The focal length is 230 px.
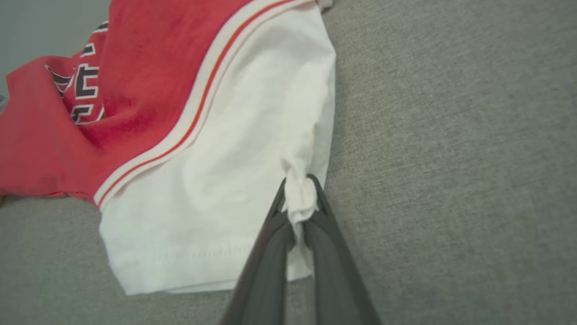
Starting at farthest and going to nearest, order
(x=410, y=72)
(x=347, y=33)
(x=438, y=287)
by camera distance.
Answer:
(x=347, y=33)
(x=410, y=72)
(x=438, y=287)

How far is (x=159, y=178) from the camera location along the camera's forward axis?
0.121 meters

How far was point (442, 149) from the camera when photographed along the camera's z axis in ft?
0.322

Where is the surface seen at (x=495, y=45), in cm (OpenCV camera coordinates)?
(9.7, -5.5, 10.4)

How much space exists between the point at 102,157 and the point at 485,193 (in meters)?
0.197

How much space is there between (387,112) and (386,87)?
0.047ft

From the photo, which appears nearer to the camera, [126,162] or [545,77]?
[545,77]

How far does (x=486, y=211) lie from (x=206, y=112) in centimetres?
13.8

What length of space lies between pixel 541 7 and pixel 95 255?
0.944 feet

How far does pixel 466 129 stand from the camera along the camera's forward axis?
9.7cm

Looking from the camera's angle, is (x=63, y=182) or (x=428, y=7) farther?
(x=63, y=182)

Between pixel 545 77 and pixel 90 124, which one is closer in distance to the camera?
pixel 545 77

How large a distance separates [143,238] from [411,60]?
0.157 meters

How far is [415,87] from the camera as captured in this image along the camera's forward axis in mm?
110

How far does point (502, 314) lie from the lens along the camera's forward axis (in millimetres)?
80

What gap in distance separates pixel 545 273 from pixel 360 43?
131mm

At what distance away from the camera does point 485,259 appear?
8.5 centimetres

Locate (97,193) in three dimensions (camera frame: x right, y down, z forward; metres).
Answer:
(-0.100, 0.016, 0.120)

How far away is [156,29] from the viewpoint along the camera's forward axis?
142mm

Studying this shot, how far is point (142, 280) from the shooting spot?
0.332ft

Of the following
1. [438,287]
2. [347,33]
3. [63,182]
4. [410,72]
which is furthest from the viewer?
[63,182]

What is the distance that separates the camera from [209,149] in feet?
0.395

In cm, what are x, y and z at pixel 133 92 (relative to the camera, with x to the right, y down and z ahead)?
(-9.8, -4.4, 14.6)
